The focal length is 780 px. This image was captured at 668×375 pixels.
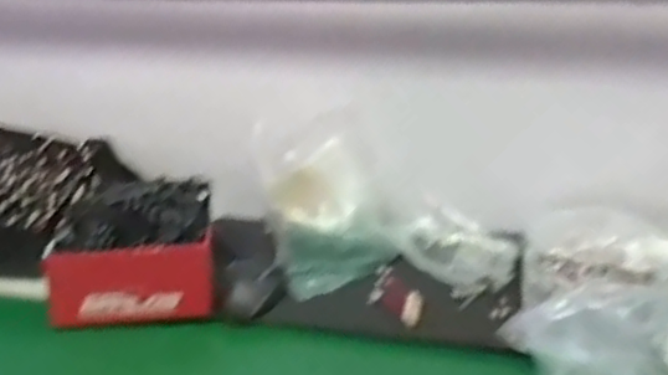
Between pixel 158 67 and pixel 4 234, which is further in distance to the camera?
pixel 158 67

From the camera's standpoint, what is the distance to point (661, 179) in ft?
4.38

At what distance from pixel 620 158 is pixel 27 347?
95.2 cm

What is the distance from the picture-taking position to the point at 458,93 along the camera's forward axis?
1.27 meters

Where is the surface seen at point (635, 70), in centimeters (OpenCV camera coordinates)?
(43.8, -17.3, 116.8)

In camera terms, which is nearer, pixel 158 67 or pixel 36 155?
pixel 36 155

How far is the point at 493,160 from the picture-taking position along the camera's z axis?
1371 millimetres

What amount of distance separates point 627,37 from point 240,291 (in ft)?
2.09

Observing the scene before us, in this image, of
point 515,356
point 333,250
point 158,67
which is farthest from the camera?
point 158,67

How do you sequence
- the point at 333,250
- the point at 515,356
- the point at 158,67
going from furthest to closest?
the point at 158,67, the point at 333,250, the point at 515,356

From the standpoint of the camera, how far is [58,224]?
959 millimetres

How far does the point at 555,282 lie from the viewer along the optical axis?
38.70 inches

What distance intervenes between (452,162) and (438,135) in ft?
0.23

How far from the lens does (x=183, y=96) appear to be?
4.308 feet

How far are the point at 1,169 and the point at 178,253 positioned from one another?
1.250 feet

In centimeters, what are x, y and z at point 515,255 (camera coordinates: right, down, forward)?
(24.8, 9.1, 110.6)

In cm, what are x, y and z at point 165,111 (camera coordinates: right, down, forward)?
(-29.2, -13.2, 133.5)

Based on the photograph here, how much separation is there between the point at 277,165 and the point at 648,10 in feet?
1.72

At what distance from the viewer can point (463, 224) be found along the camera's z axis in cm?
116.9

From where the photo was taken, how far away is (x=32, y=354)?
0.93m

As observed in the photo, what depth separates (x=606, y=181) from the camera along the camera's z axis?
1358 mm

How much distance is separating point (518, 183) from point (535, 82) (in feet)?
0.73
